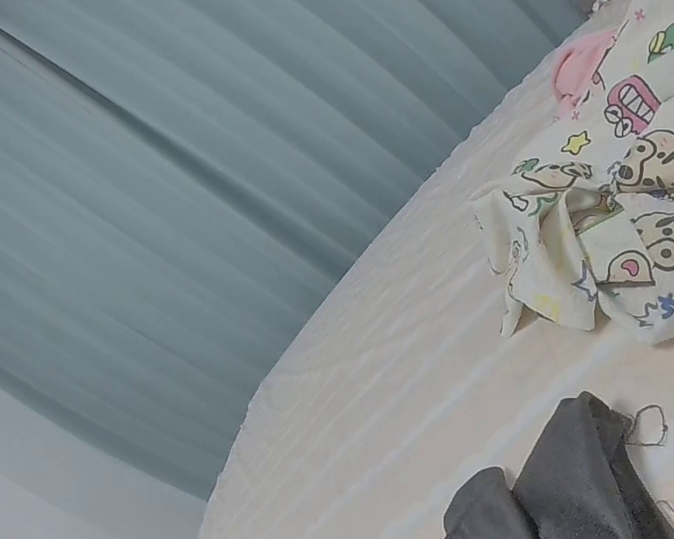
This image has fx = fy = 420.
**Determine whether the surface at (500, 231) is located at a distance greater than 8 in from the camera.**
Yes

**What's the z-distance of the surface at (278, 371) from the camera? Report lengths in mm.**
Somewhere near 1351 mm.

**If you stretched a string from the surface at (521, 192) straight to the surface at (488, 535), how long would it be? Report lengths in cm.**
Approximately 19.7 cm.

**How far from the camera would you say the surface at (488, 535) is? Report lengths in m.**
The depth is 0.164 m.

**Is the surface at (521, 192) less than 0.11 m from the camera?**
No

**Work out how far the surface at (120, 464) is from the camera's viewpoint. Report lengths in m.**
The surface at (120, 464) sits about 2.344 m away.

